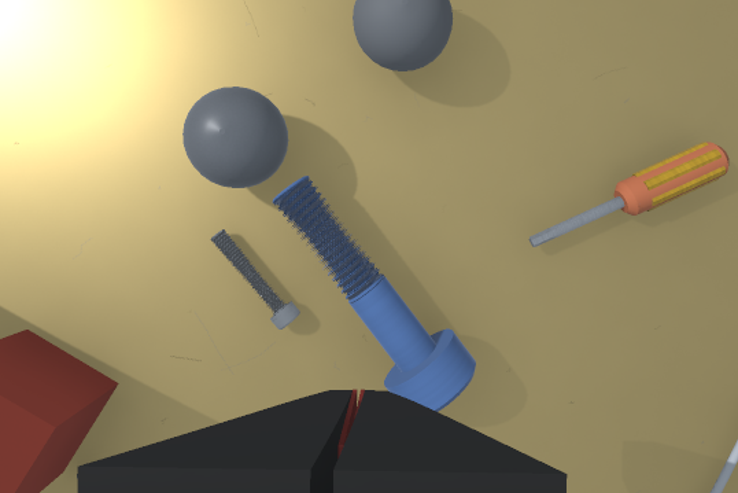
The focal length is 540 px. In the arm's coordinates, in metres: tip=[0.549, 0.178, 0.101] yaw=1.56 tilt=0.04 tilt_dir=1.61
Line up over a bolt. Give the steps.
Bolt: at (382, 308)
Spot straight below the gripper: (368, 326)
Offset right in the picture ≈ 0.005 m
Offset up in the picture ≈ 0.009 m
Picture right, in the arm's axes = (cos(yaw), sin(yaw)) = (cos(1.56), sin(1.56)) = (0.011, 1.000)
Picture up, in the arm's axes = (-sin(yaw), cos(yaw)) = (-1.000, 0.011)
Move = offset right × picture right + offset up × picture up = 0.005 × (0.011, 1.000) + 0.009 × (-1.000, 0.011) = (-0.009, 0.005) m
New position = tip + move = (0.549, 0.178) + (-0.009, 0.005) = (0.540, 0.183) m
Length of the move = √((-0.009)² + 0.005²) = 0.010 m
Already lined up (within 0.02 m)? 0.010 < 0.02, so yes
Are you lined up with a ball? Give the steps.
Ball: at (235, 138)
Spot straight below the gripper: (368, 326)
Offset right in the picture ≈ -0.053 m
Offset up in the picture ≈ 0.077 m
Picture right, in the arm's axes = (cos(yaw), sin(yaw)) = (cos(1.56), sin(1.56)) = (0.011, 1.000)
Picture up, in the arm's axes = (-sin(yaw), cos(yaw)) = (-1.000, 0.011)
Move = offset right × picture right + offset up × picture up = -0.053 × (0.011, 1.000) + 0.077 × (-1.000, 0.011) = (-0.078, -0.052) m
New position = tip + move = (0.549, 0.178) + (-0.078, -0.052) = (0.471, 0.126) m
Length of the move = √((-0.078)² + (-0.052)²) = 0.094 m
Lined up (within 0.02 m)? 0.094 ≥ 0.02, so no
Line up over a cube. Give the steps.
Cube: at (22, 418)
Spot straight below the gripper: (368, 326)
Offset right in the picture ≈ -0.129 m
Offset up in the picture ≈ -0.029 m
Picture right, in the arm's axes = (cos(yaw), sin(yaw)) = (cos(1.56), sin(1.56)) = (0.011, 1.000)
Picture up, in the arm's axes = (-sin(yaw), cos(yaw)) = (-1.000, 0.011)
Move = offset right × picture right + offset up × picture up = -0.129 × (0.011, 1.000) + (-0.029) × (-1.000, 0.011) = (0.028, -0.129) m
New position = tip + move = (0.549, 0.178) + (0.028, -0.129) = (0.577, 0.049) m
Length of the move = √(0.028² + (-0.129)²) = 0.132 m
Already lined up (within 0.02 m)? 0.132 ≥ 0.02, so no
